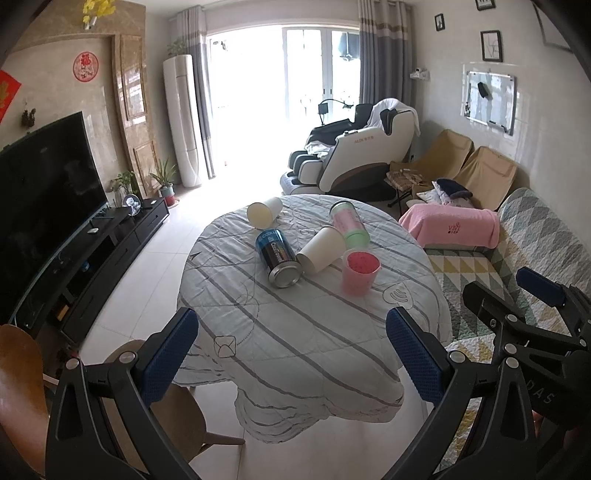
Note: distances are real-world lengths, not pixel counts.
The Euclidean distance from point (314, 167) to point (150, 268) measures 1.58 meters.
Between point (142, 147) and point (402, 295), the distance is 2.51 meters.
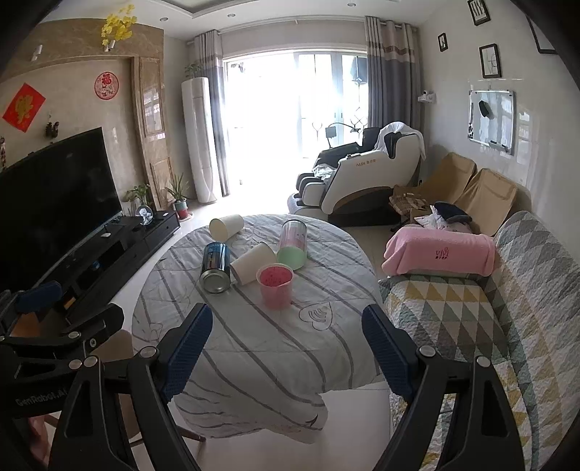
The Euclidean distance from point (231, 399) to point (347, 369) measures 0.21 meters.
Between point (194, 424) and point (473, 226), the distance is 1.68 meters.
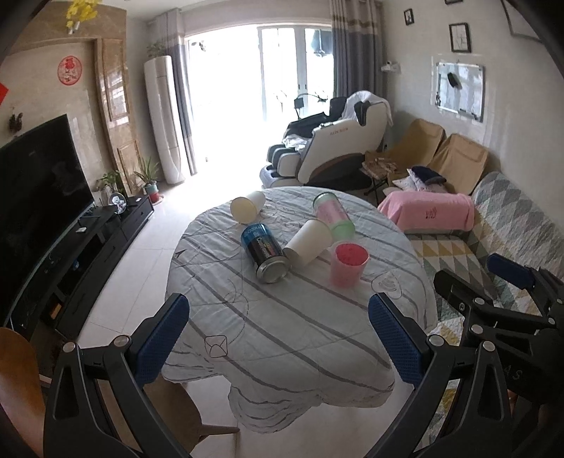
The Euclidean distance from point (264, 229) to point (212, 91) measures 3.09 meters.
Between point (233, 171) and point (166, 75), the distance is 1.58 meters.
